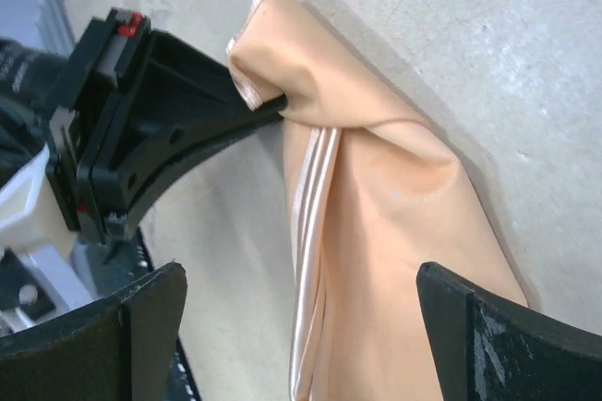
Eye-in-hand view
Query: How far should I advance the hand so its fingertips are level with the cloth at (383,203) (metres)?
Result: Looks like 0.047 metres.
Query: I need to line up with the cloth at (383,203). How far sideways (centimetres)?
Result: Approximately 3.9 centimetres right.
